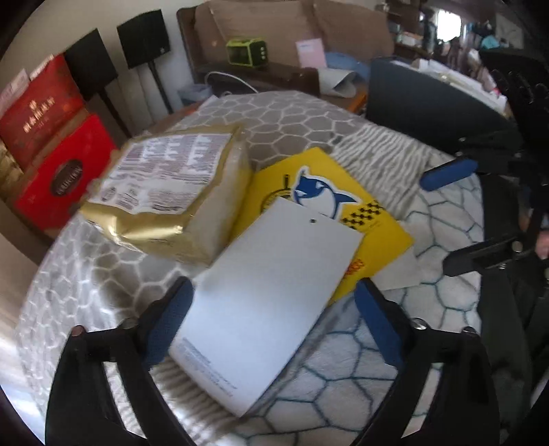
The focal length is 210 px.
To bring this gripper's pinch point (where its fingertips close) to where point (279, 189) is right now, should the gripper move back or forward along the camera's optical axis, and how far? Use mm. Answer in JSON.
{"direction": "forward", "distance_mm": 34}

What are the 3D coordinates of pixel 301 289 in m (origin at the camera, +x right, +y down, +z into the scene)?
(0.016, 0.040, 0.117)

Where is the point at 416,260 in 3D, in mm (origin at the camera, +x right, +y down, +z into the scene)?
(95, 27, 115)

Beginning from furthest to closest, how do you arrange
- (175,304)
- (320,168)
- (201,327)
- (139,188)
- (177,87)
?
1. (177,87)
2. (320,168)
3. (139,188)
4. (201,327)
5. (175,304)

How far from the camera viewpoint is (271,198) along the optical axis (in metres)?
0.16

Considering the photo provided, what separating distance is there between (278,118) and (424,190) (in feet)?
0.60

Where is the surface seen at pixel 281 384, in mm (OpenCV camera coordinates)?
(4, 86, 87)

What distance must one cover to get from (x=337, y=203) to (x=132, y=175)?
0.533 ft

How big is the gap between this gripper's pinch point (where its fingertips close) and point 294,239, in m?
0.03

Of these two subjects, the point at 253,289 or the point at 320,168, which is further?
the point at 320,168

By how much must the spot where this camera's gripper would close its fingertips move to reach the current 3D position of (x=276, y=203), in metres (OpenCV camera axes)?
(0.003, -0.047, 0.025)

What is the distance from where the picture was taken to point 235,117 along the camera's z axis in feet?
0.83

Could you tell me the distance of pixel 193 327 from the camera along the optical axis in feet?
0.36

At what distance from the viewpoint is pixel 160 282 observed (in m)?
0.13

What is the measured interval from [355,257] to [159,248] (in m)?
0.12

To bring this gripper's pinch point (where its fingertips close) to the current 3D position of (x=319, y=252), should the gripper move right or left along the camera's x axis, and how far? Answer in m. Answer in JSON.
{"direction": "right", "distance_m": 0.029}

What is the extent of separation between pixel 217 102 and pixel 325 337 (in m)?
0.34

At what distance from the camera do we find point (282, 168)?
0.18 m

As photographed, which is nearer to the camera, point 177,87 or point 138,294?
point 138,294

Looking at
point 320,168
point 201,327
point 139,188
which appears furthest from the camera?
point 320,168

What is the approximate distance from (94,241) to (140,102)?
861mm

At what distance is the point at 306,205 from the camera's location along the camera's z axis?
0.15 meters

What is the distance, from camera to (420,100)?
0.22 m

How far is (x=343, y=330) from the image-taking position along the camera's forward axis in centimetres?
10.0

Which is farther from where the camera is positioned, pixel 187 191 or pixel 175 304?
pixel 187 191

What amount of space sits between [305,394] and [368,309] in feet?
0.18

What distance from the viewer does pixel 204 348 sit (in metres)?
0.10
